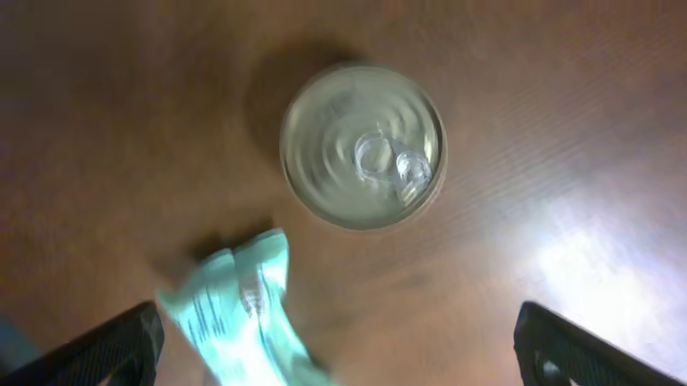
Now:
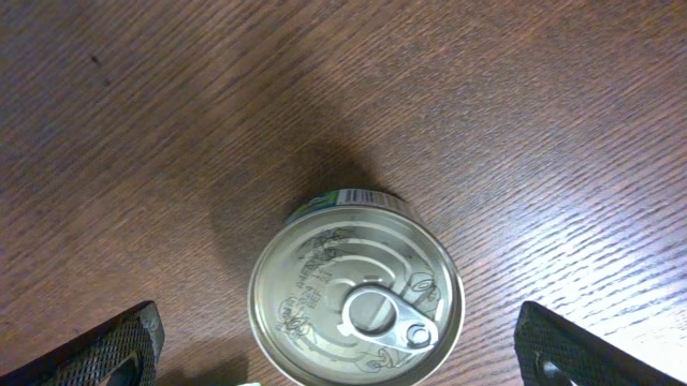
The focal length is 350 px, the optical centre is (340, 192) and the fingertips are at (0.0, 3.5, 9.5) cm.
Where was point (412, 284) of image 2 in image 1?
[406, 128]
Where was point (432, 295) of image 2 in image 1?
[419, 134]
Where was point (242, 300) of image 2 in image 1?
[271, 169]
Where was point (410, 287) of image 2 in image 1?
[404, 133]
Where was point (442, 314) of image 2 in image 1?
[429, 151]
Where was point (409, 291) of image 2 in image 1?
[404, 135]
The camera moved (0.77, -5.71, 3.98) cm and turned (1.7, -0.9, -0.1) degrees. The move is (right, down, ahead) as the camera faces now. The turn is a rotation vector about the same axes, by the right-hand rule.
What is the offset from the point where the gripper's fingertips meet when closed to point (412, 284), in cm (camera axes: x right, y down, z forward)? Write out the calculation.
In image 1: (406, 128)
Lens distortion: small
Without the rotation = (406, 128) rotated by (-1.7, 0.9, 0.1) degrees = (411, 139)
Parallax in y = 139 − 284 = -145 px
Pixels from centre = 139 − 192 = -53 px
Depth = (focal length × move down − pixels from centre × move ahead) / parallax = (350 × (-5.71) − (-53) × 3.98) / (-145) = (-1998.5 − (-210.94)) / (-145) = -1787.56 / (-145) = 12.3 cm
Right of the camera = (x − centre x) × depth / focal length = (412 − 340) × 12.3 / 350 = 2.5 cm
Down from the camera = (y − centre y) × depth / focal length = (284 − 192) × 12.3 / 350 = 3.2 cm
Offset = (right, down, depth) − fingertips = (2.5, 3.2, 12.3) − (0.0, 3.5, 9.5) = (2.5, -0.3, 2.8) cm
Between the fingers? no
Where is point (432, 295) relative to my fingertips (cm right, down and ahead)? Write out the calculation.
In image 1: (419, 134)
Lens distortion: small
Without the rotation = (419, 134) rotated by (-1.7, 0.9, 0.1) degrees = (425, 145)
Parallax in y = 145 − 295 = -150 px
Pixels from centre = 145 − 192 = -47 px
Depth = (focal length × move down − pixels from centre × move ahead) / parallax = (350 × (-5.71) − (-47) × 3.98) / (-150) = (-1998.5 − (-187.06)) / (-150) = -1811.44 / (-150) = 12.1 cm
Right of the camera = (x − centre x) × depth / focal length = (432 − 340) × 12.1 / 350 = 3.2 cm
Down from the camera = (y − centre y) × depth / focal length = (295 − 192) × 12.1 / 350 = 3.6 cm
Offset = (right, down, depth) − fingertips = (3.2, 3.6, 12.1) − (0.0, 3.5, 9.5) = (3.2, 0.1, 2.6) cm
Between the fingers? no
